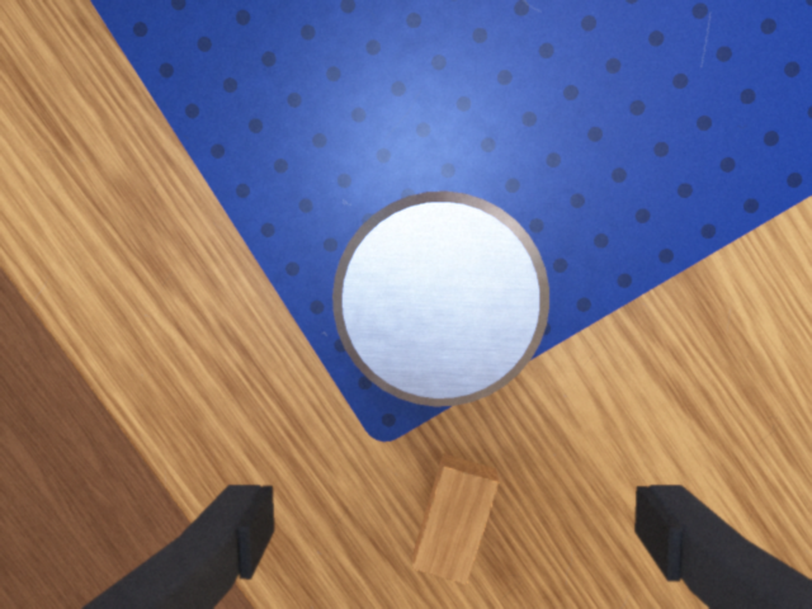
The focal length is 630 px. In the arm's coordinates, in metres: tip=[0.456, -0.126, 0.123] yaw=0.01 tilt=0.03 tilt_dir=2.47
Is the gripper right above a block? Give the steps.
Block: pixel (454, 518)
Going straight down, the gripper lands at: (446, 383)
Offset right in the image ≈ 0.006 m
Offset up in the image ≈ -0.092 m
Image right, in the arm's axes = (cos(yaw), sin(yaw)) = (cos(0.01), sin(0.01)) = (1.000, 0.010)
Image up, in the arm's axes = (-sin(yaw), cos(yaw)) = (-0.010, 1.000)
Move = offset right * image right + offset up * image up = 0.006 * (1.000, 0.010) + (-0.092) * (-0.010, 1.000) = (0.007, -0.092) m
New position = tip + move = (0.456, -0.126) + (0.007, -0.092) = (0.463, -0.218) m
Length of the move = sqrt(0.007^2 + (-0.092)^2) = 0.092 m
Lined up (within 0.02 m)? 0.092 >= 0.02, so no
